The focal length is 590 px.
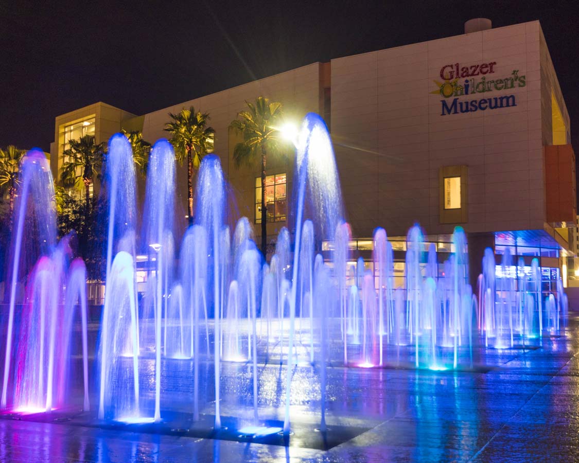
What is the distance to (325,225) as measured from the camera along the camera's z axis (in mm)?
48688

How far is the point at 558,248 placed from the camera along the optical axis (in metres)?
53.5

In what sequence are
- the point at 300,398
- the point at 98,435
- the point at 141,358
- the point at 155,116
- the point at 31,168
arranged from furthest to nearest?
the point at 155,116
the point at 141,358
the point at 31,168
the point at 300,398
the point at 98,435

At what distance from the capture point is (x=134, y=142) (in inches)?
1786

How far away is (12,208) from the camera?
127ft

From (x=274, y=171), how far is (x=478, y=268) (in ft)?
61.9

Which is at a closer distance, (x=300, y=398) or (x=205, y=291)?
(x=300, y=398)

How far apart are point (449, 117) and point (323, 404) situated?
38754 mm

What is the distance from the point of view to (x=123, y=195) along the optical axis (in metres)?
20.4

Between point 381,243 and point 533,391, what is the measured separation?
36927 millimetres

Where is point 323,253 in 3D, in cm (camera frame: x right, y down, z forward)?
(290, 184, 4991)

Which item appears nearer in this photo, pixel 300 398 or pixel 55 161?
pixel 300 398

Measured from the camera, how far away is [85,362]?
9391 millimetres

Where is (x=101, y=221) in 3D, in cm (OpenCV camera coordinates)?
(-1193, -60, 3766)

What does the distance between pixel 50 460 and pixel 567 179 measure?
4113 centimetres

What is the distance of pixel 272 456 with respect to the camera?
588 centimetres

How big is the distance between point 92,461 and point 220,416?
2391 mm

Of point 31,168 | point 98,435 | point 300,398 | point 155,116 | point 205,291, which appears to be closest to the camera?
point 98,435

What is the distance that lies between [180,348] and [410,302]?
25094mm

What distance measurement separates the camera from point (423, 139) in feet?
143

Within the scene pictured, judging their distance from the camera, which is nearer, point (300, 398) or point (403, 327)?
point (300, 398)

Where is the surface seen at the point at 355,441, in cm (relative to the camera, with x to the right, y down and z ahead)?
(72, 227, 641)

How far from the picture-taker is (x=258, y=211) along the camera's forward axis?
173 feet
